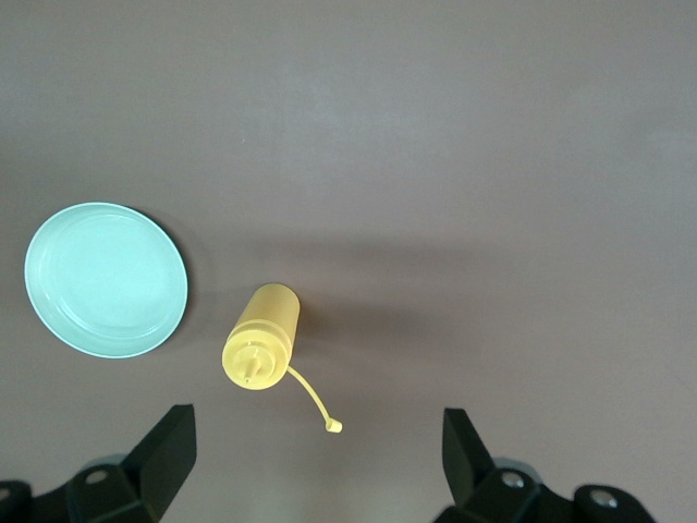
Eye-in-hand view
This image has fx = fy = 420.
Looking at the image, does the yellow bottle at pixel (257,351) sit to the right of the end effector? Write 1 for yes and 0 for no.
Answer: 0
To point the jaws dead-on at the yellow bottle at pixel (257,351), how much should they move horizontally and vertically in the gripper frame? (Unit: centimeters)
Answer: Left by 7.1 centimeters, then down by 4.4 centimeters.
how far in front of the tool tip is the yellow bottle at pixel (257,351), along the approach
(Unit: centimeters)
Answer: 21.1 centimeters.
